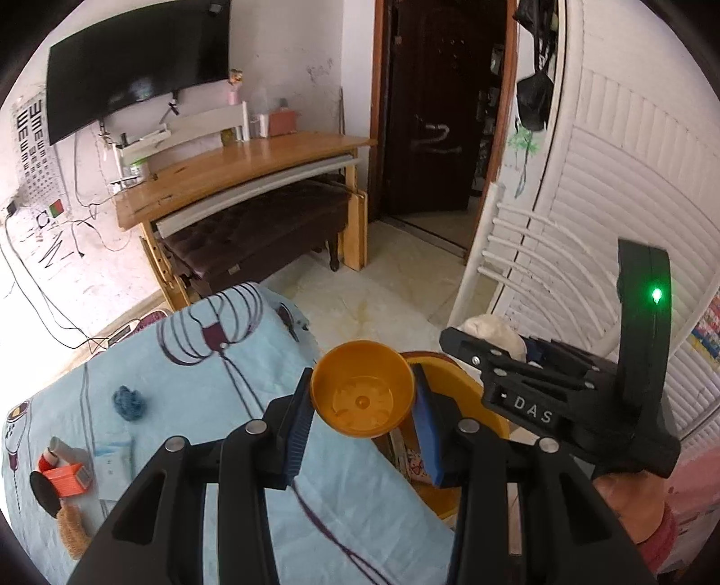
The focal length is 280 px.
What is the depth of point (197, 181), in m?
0.757
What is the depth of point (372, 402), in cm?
11.3
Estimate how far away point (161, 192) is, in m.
0.696
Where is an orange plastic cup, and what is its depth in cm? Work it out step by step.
Position in the image: (363, 382)
Edges: (362, 340), (362, 438)
Apparent size = 438 − 340 = 98 px
Actual size ≈ 4.0 cm
Depth = focal length × actual size / apparent size = 280 × 4.0 / 98 = 11.4 cm
